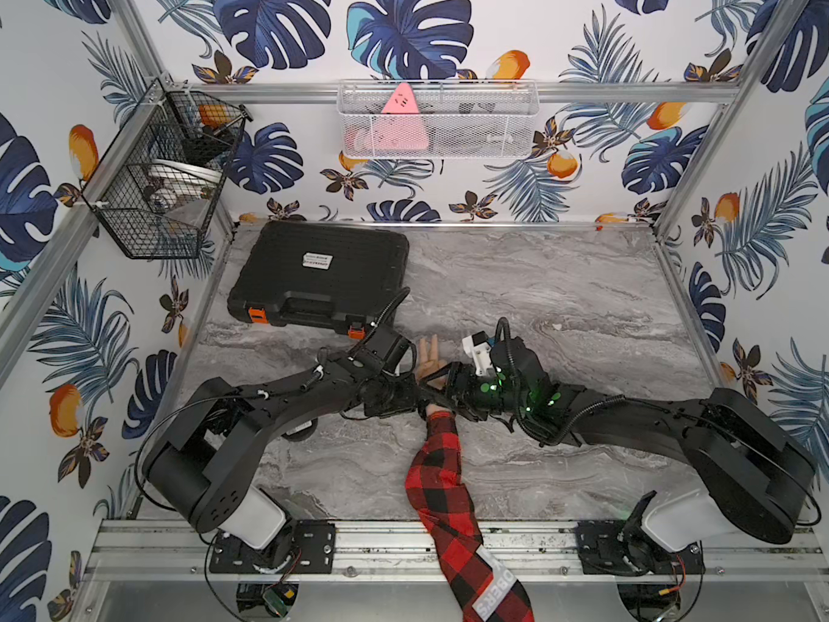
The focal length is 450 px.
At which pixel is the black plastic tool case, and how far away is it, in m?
(335, 274), 1.067 m
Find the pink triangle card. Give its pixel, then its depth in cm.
(400, 127), 92.8 cm
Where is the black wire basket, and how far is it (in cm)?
(164, 176), 80.7 cm
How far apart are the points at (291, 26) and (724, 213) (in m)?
1.00
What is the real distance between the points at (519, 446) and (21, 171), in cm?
90.7
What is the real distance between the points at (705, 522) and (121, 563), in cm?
87.0
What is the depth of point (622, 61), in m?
0.92
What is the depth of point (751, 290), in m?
0.93
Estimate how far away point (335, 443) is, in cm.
87.5
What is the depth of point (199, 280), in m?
1.14
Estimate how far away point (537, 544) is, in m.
0.77
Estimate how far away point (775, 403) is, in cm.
86.9
